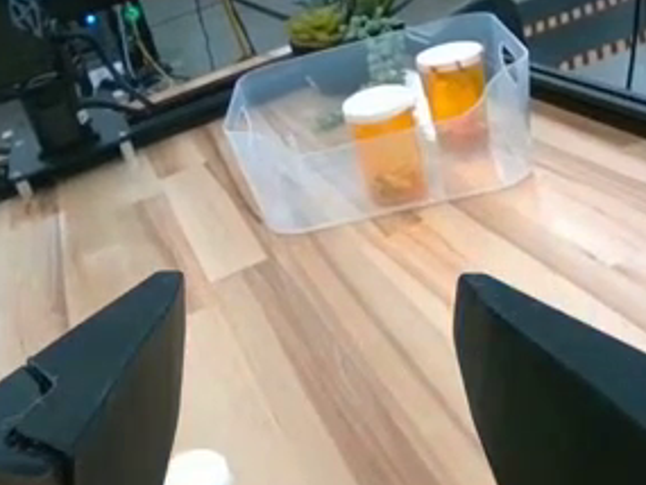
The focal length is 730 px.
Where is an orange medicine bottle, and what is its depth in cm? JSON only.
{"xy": [379, 109], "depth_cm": 46.9}
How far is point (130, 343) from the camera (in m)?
0.08
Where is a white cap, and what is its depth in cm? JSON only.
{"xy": [198, 477], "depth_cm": 24.1}
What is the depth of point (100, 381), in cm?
7.0
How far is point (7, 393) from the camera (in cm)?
6.8
